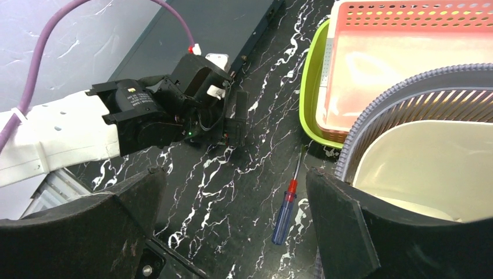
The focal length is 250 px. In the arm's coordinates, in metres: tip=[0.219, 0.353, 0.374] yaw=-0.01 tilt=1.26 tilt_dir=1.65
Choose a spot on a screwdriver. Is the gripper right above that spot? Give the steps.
Screwdriver: pixel (279, 233)
Spot straight below the gripper: (294, 217)
Error right in the picture ≈ -0.027 m
Error up in the picture ≈ -0.028 m
Picture right, in the arm's axes = (cos(yaw), sin(yaw)) = (cos(-0.01), sin(-0.01)) = (1.000, -0.010)
Picture up, in the arm's axes = (-sin(yaw), cos(yaw)) = (0.010, 1.000)
Move = error right · picture right + error up · picture up = -0.027 · (1.000, -0.010) + (-0.028) · (0.010, 1.000) = (-0.027, -0.028) m
New position = tip + move = (0.219, 0.353) + (-0.027, -0.028) = (0.192, 0.325) m
Distance to move = √((-0.027)² + (-0.028)²) = 0.039 m
Lined up (within 0.02 m)? 0.039 ≥ 0.02, so no
